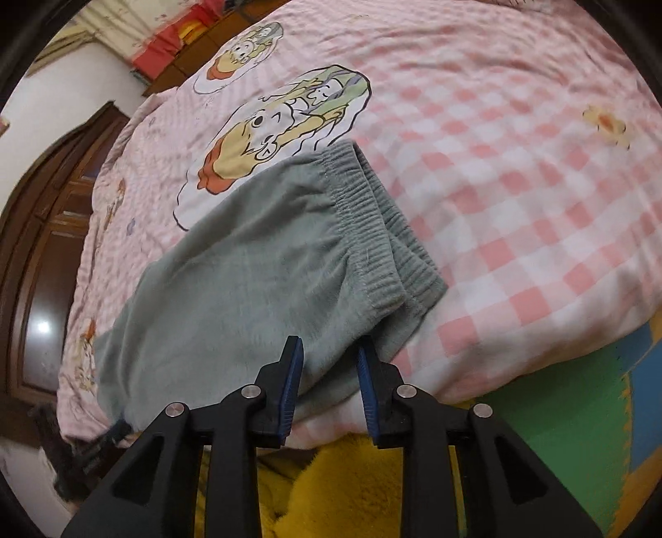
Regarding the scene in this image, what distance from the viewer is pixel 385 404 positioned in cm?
7.6

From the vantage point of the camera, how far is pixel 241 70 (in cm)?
50.3

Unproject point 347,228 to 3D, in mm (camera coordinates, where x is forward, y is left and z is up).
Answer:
(135, -9, 27)

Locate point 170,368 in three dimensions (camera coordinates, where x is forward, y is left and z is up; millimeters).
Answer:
(170, 132, -74)

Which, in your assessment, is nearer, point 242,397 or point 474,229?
point 242,397

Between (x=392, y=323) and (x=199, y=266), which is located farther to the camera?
(x=199, y=266)

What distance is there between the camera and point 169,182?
1.373ft

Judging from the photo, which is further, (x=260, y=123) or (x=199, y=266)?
(x=260, y=123)

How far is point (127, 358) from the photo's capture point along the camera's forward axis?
185 mm

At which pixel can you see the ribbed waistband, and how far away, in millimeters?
(385, 232), 125 millimeters

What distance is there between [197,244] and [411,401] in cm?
18.3

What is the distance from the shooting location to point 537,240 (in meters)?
0.10

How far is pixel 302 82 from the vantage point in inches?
11.49

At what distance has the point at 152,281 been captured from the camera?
0.19 meters

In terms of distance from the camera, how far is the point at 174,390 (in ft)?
0.53

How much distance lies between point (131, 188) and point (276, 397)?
864 millimetres

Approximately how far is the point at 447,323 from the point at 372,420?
5.8 cm

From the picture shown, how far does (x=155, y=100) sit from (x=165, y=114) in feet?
0.92
